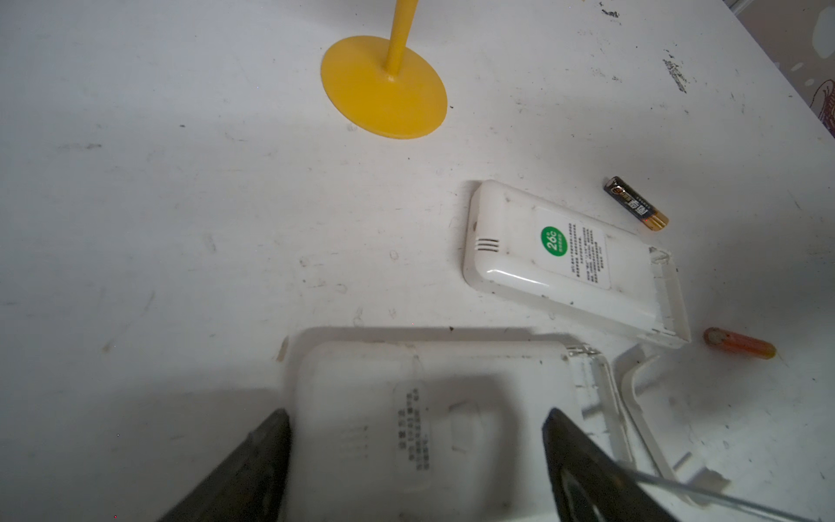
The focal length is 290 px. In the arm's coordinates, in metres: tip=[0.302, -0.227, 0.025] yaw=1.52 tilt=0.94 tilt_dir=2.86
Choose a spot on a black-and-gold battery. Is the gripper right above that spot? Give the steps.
Black-and-gold battery: pixel (639, 207)
Spot straight below the gripper: (409, 423)
Gap right in the picture ~ 0.158 m
Gap up in the picture ~ 0.111 m
Picture right, in the arm's axes = (cos(yaw), sin(yaw)) = (cos(1.52), sin(1.52)) = (0.051, 0.999)
Picture up, in the arm's axes = (-sin(yaw), cos(yaw)) = (-0.999, 0.051)
Move = gap right * picture right + gap up * picture up = 0.158 * (0.051, 0.999) + 0.111 * (-0.999, 0.051) = (-0.103, 0.164) m
Goal = tip + move = (0.302, -0.227) + (-0.103, 0.164) = (0.199, -0.063) m
Distance to move = sqrt((-0.103)**2 + 0.164**2) = 0.194 m
Lined up (within 0.02 m)? 0.194 >= 0.02, so no
